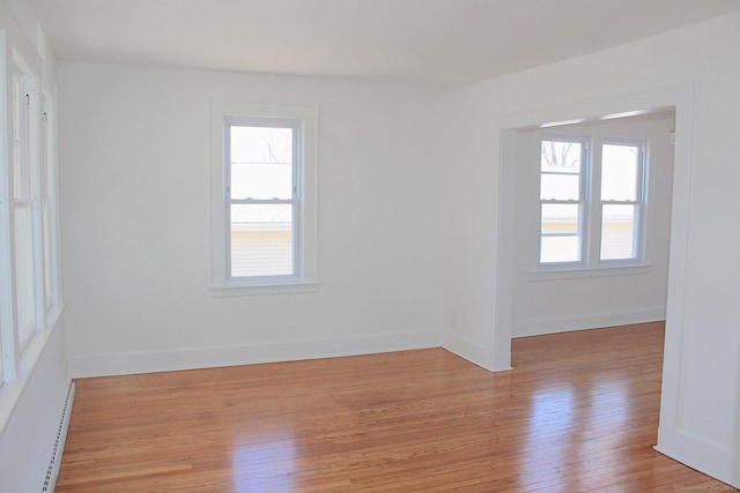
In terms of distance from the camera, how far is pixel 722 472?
3240 mm

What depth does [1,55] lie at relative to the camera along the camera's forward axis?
2.36 m

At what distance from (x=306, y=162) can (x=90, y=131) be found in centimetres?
177

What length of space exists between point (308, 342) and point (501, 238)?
1992 mm

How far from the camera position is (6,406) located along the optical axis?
7.48 feet

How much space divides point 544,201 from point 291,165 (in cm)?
283

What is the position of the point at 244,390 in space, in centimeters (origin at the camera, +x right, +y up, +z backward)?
(-97, -112, -464)

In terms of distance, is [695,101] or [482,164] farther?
[482,164]

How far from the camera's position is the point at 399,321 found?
19.2 ft

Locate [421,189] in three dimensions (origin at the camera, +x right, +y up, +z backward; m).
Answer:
(0.50, 0.55, -5.82)

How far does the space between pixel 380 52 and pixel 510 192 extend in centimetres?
168

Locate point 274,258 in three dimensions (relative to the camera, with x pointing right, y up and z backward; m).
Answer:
(-0.87, -0.11, -5.45)

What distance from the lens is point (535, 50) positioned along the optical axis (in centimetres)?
406

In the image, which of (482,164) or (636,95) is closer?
(636,95)

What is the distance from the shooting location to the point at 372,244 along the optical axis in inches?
224

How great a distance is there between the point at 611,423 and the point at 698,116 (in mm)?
2086

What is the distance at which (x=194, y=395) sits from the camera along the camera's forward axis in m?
4.51

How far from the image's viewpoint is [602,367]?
17.7 feet

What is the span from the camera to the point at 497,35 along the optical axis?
372cm

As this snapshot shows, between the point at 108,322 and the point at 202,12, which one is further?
the point at 108,322

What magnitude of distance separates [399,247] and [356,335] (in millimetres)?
937
